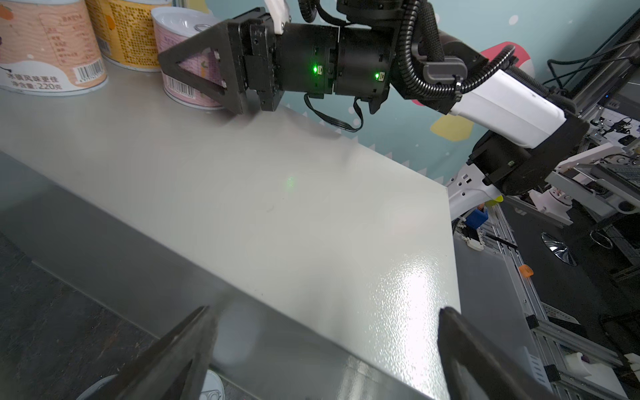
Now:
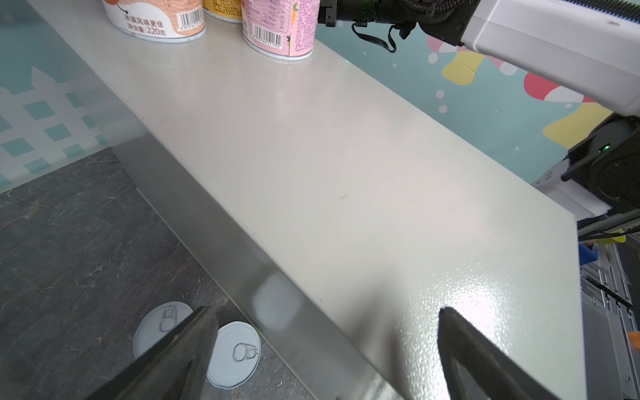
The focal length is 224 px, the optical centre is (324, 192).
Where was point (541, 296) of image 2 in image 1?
[426, 247]
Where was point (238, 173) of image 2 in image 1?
[166, 208]
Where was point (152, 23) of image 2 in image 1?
[44, 79]
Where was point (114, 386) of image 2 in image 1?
on the gripper
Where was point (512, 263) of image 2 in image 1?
[405, 229]
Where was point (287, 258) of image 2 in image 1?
[225, 268]
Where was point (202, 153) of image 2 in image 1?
[125, 196]
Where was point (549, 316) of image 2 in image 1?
[432, 259]
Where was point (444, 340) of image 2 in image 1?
on the gripper
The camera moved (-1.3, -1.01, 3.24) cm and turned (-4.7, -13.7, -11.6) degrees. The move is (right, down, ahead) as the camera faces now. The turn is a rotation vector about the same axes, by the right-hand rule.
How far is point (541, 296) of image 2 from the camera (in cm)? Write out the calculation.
Same point in image 1: (426, 247)
Lens distortion: small
With the camera's turn undone = (426, 247) rotated by (4.7, 13.7, 11.6) degrees = (482, 262)
Shift in x = 482 - 541 = -59 px
Pixels from centre = 482 - 324 = 158 px
Depth = (focal length * move right - pixels from centre * move ahead) / shift = (224 * (-1.3) - 158 * 3.24) / (-59) = (-291.2 - 511.92) / (-59) = -803.12 / (-59) = 13.6 cm
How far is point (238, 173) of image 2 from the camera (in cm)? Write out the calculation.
Same point in image 1: (166, 208)
Lens distortion: small
With the camera's turn undone = (166, 208) rotated by (4.7, 13.7, 11.6) degrees = (237, 166)
Shift in y = 166 - 173 = -7 px, too small to triangulate
Depth: about 13.5 cm
